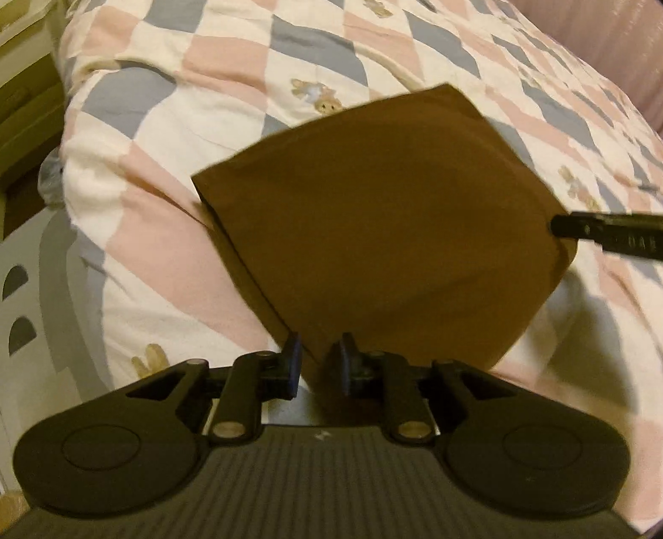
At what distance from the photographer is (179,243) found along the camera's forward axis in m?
0.204

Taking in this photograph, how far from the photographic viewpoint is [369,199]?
0.677 ft

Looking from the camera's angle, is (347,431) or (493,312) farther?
(493,312)

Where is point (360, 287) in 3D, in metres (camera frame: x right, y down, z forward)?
(0.017, 0.010, 0.183)

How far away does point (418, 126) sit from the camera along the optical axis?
23.2 centimetres

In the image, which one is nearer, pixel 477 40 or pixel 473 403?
pixel 473 403

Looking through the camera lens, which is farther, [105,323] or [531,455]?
[105,323]

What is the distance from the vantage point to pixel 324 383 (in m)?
0.163

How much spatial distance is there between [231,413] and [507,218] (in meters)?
0.232

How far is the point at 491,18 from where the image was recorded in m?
0.565

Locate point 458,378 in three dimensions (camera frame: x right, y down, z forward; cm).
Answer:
(3.7, 3.2, 8.4)

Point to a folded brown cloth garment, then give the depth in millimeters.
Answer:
(383, 216), 203 millimeters

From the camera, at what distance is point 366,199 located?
0.206 meters

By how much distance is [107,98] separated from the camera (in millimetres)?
266

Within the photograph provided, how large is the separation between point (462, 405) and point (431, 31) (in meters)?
0.621

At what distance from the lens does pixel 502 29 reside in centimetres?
55.4

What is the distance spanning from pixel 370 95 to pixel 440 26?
360 millimetres

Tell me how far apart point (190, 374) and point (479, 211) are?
8.48 inches
